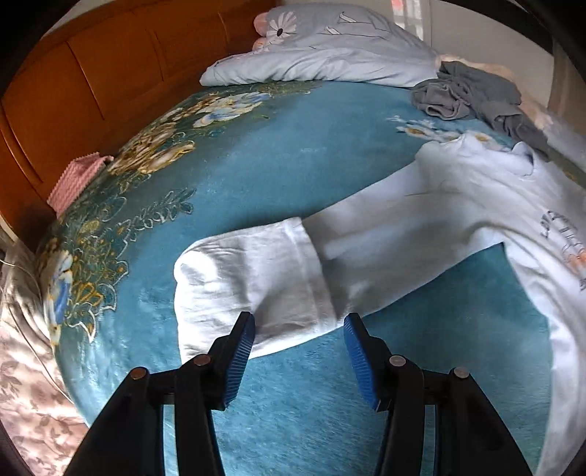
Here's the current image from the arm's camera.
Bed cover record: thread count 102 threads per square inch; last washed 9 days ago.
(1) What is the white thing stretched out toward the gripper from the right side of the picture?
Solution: It looks like a white long-sleeved garment with one sleeve laid out and folded at the end.
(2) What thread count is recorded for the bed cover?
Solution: 102 threads per square inch
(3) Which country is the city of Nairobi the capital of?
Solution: Kenya
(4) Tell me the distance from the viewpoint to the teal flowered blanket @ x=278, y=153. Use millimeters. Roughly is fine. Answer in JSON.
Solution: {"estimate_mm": 251}
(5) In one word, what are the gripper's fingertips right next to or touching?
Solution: Sleeve
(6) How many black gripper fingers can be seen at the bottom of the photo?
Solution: Two fingers
